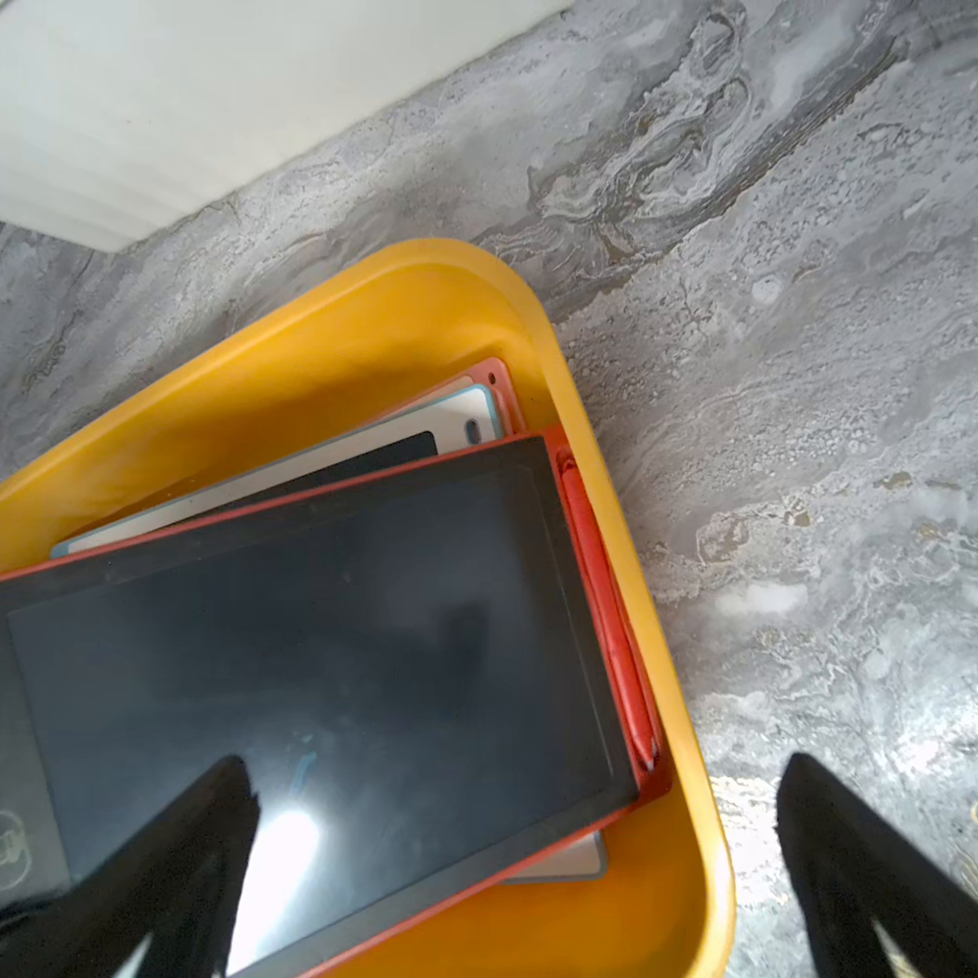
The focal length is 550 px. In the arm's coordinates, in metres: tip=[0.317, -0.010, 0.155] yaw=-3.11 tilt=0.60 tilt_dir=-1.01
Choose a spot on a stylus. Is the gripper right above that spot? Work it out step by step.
Stylus: at (633, 698)
Where the gripper would land: (621, 653)
Error right in the picture ~ 0.004 m
Error up in the picture ~ -0.015 m
Picture right, in the arm's axes = (cos(yaw), sin(yaw)) = (cos(-3.11), sin(-3.11)) = (-1.000, -0.032)
Picture up, in the arm's axes = (-sin(yaw), cos(yaw)) = (0.032, -1.000)
Move = error right * picture right + error up * picture up = 0.004 * (-1.000, -0.032) + (-0.015) * (0.032, -1.000) = (-0.004, 0.015) m
New position = tip + move = (0.317, -0.010) + (-0.004, 0.015) = (0.313, 0.005) m
Length of the move = sqrt((-0.004)**2 + 0.015**2) = 0.016 m
Lined up (within 0.02 m)? 0.016 < 0.02, so yes
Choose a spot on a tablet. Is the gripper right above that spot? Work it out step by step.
Tablet: at (350, 633)
Where the gripper would land: (621, 653)
Error right in the picture ~ -0.087 m
Error up in the picture ~ 0.006 m
Picture right, in the arm's axes = (cos(yaw), sin(yaw)) = (cos(-3.11), sin(-3.11)) = (-1.000, -0.032)
Picture up, in the arm's axes = (-sin(yaw), cos(yaw)) = (0.032, -1.000)
Move = error right * picture right + error up * picture up = -0.087 * (-1.000, -0.032) + 0.006 * (0.032, -1.000) = (0.087, -0.003) m
New position = tip + move = (0.317, -0.010) + (0.087, -0.003) = (0.404, -0.013) m
Length of the move = sqrt(0.087**2 + (-0.003)**2) = 0.087 m
Lined up (within 0.02 m)? 0.087 >= 0.02, so no
